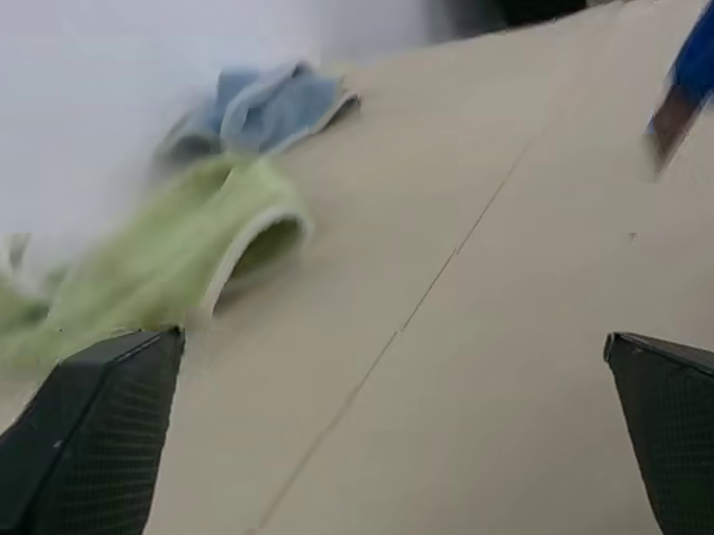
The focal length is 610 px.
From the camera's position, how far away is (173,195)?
0.511 meters

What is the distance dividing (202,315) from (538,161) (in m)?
0.261

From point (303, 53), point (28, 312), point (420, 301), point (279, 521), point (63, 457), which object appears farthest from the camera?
point (303, 53)

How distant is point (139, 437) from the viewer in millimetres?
79

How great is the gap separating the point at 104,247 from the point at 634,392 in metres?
0.464

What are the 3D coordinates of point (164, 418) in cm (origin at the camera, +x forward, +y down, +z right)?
(9.1, 2.3, -2.9)

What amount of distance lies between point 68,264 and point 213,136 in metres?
0.207

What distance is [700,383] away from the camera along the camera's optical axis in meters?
0.075

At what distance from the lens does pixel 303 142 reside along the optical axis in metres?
0.723

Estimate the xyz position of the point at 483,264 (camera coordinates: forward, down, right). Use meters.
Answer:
(0.358, -0.001, 0.074)

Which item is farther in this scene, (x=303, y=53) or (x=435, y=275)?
(x=303, y=53)

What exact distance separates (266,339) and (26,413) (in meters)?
0.302

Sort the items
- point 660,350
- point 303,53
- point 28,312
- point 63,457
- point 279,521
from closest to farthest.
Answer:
point 63,457, point 660,350, point 279,521, point 28,312, point 303,53

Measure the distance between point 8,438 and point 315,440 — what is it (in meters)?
0.227

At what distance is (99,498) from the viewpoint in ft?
0.220

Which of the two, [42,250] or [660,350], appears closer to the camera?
[660,350]

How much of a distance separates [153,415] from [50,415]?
21 millimetres

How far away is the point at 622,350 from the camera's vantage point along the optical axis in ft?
0.332

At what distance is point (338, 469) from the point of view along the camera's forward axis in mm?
258

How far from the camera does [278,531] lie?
0.792 feet

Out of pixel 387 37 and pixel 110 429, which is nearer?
pixel 110 429

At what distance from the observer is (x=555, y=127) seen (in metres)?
0.491

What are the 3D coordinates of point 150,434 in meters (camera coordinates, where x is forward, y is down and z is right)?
(0.084, 0.023, -0.029)
